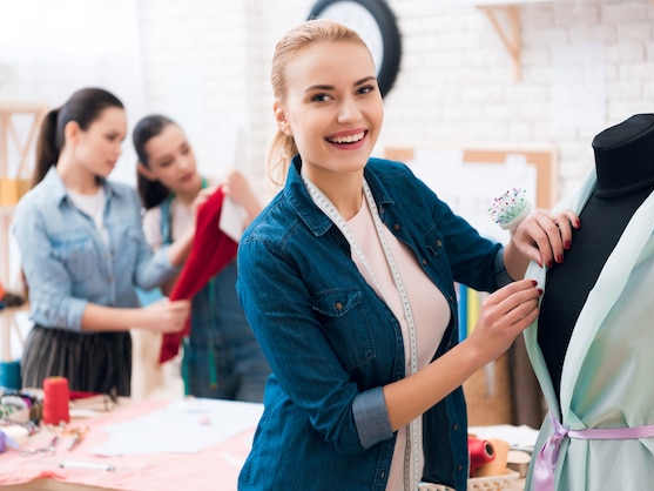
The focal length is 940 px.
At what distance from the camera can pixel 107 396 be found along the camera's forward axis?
114 inches

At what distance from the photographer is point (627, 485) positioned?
1.46m

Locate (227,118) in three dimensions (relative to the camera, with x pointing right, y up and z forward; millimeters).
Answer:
(-553, 706, 5221)

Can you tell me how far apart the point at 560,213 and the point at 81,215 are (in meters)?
1.97

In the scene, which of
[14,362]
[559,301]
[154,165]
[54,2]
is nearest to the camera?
[559,301]

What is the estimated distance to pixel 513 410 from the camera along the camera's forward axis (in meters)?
3.00

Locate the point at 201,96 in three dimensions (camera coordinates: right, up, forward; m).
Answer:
(-0.70, 0.83, 5.26)

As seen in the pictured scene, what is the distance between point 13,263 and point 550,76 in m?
2.74

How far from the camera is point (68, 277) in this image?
3.11 meters

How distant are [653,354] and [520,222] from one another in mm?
360

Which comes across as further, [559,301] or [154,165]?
[154,165]

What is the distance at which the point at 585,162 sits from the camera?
4414mm

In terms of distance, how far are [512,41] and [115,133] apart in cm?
214

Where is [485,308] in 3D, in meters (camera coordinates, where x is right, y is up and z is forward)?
(0.26, -0.10, 1.52)

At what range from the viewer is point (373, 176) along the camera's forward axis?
175 cm

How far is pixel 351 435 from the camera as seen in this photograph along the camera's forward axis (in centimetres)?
155

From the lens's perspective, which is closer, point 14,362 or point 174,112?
point 14,362

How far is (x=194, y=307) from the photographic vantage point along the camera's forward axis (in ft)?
10.7

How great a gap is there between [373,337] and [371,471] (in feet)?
0.79

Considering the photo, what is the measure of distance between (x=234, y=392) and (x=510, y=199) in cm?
177

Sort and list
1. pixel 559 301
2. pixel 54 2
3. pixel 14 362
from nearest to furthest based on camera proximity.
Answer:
pixel 559 301, pixel 14 362, pixel 54 2

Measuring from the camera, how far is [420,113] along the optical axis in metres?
4.78

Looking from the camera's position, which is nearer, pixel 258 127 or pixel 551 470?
pixel 551 470
